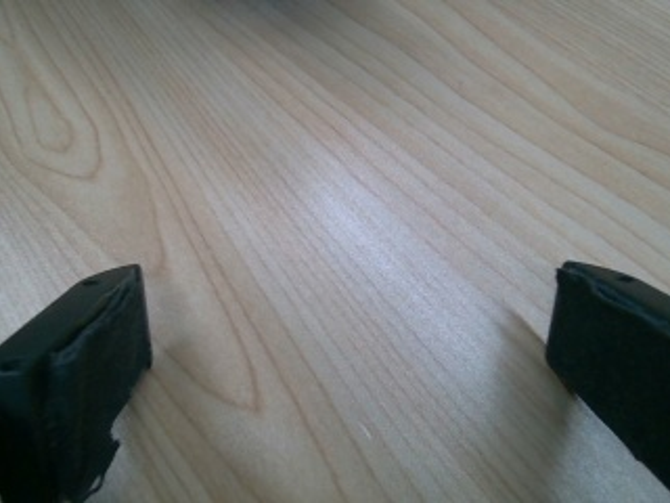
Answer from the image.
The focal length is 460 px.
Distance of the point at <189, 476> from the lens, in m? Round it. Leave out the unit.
0.09
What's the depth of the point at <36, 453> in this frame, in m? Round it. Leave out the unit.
0.05
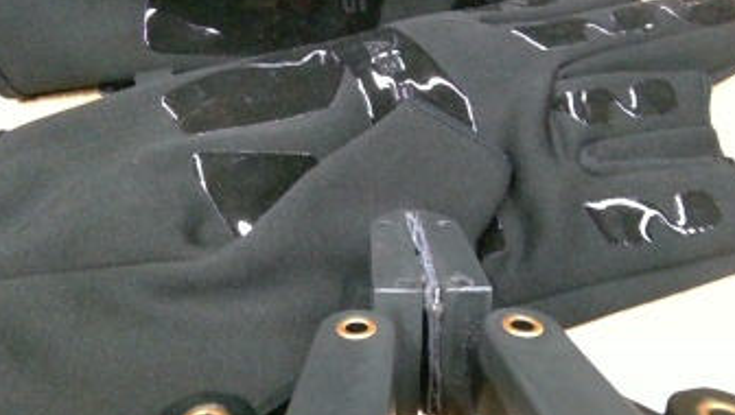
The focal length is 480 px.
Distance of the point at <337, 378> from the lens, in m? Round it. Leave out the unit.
0.06
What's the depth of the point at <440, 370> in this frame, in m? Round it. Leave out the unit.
0.08
